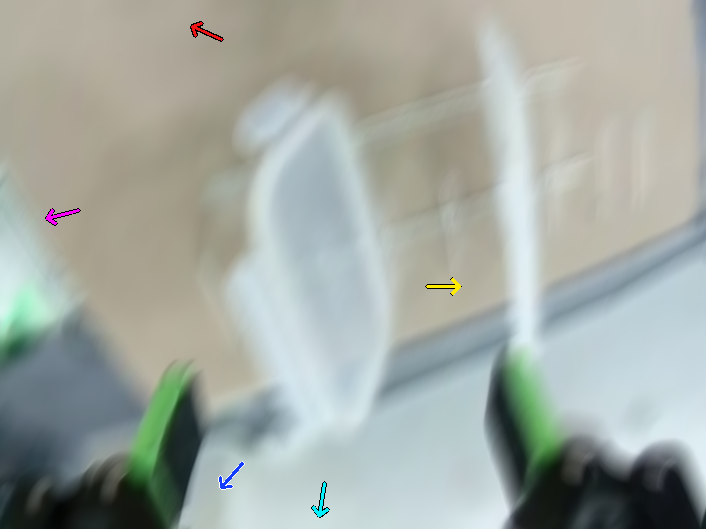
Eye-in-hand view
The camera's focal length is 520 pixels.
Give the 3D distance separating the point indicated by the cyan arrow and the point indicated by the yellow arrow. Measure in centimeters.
125.4 centimetres
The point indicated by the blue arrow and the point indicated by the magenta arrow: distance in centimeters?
143.6 centimetres
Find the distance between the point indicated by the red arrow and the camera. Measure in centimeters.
31.0 centimetres
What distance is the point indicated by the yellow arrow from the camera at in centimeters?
45.9 centimetres
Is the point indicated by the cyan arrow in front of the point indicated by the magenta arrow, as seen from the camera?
no
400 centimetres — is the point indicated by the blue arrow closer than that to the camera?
yes
